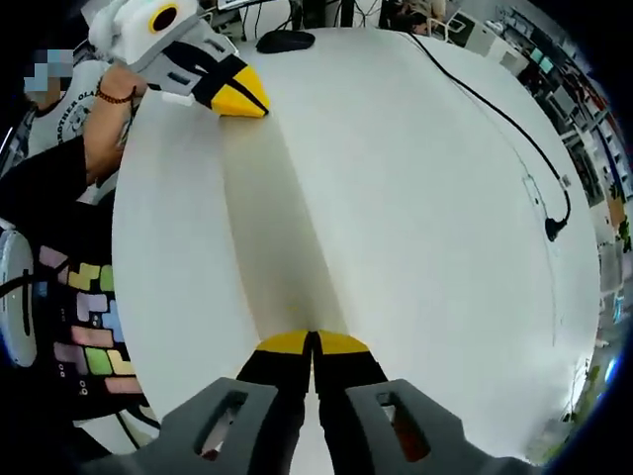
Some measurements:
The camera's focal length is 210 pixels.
<question>Depth of pixel (460, 268) from the viewer in m?</question>
<answer>Approximately 0.159 m.</answer>
<question>Depth to pixel (305, 78), please. (Unit: m)</question>
<answer>Approximately 0.218 m.</answer>
<question>How far away does pixel (158, 166) sit from the point where this was shot in m?</question>
<answer>Approximately 0.190 m.</answer>
<question>Pixel (311, 144) — depth in m?</question>
<answer>Approximately 0.189 m.</answer>
<question>How far is pixel (271, 182) from me, looking through this camera in m?</question>
<answer>Approximately 0.179 m.</answer>
